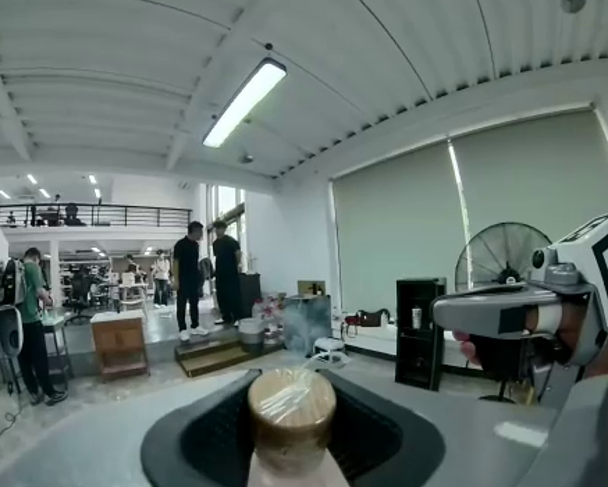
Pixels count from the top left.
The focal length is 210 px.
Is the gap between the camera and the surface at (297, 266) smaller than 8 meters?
Yes.
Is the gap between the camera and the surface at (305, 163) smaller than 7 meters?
Yes.
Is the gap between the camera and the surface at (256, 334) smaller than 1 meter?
No.
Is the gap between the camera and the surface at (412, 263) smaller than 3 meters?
Yes.
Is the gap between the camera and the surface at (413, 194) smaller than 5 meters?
Yes.
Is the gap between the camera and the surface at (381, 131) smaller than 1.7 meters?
No.
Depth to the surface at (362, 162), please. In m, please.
2.68
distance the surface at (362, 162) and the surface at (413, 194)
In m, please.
0.77
